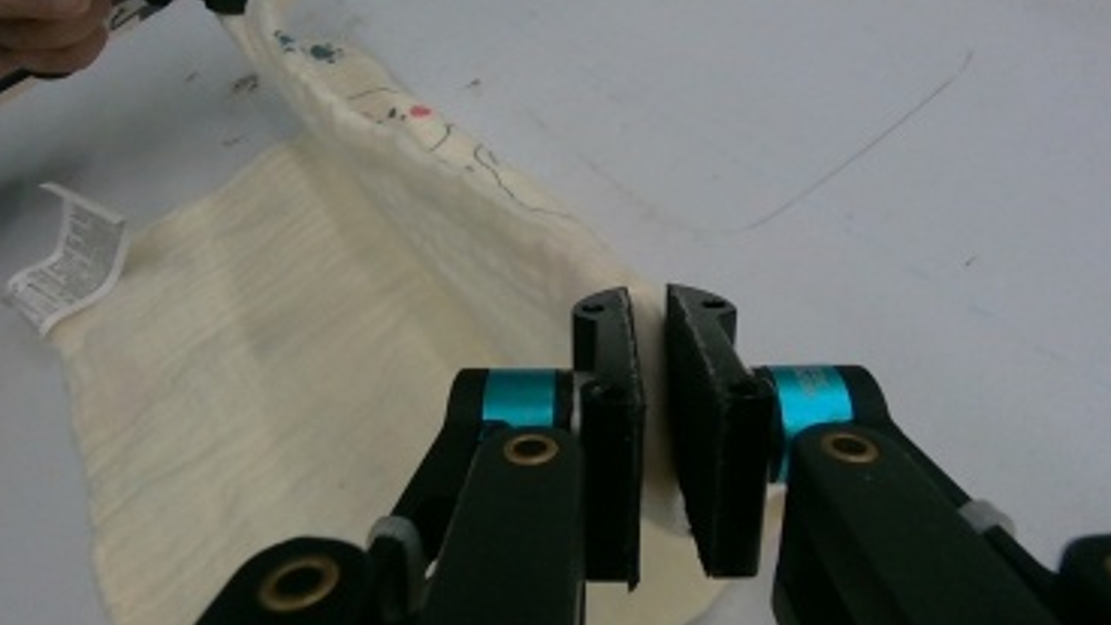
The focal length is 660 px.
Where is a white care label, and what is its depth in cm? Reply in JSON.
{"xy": [52, 288], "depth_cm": 29.7}
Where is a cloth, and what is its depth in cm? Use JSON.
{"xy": [381, 267], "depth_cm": 25.5}
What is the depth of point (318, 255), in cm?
26.9
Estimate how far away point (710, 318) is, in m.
0.095
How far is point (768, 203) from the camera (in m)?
0.226
